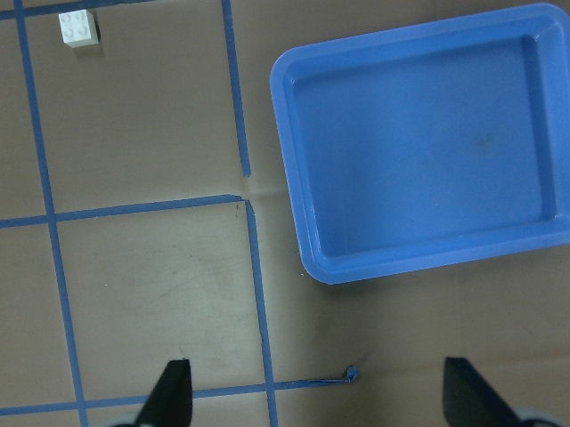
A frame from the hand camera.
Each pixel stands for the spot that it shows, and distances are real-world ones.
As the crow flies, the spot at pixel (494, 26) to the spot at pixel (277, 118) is 253 mm.
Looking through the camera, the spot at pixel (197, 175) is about 490 mm away.
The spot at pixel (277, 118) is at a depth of 450 mm.
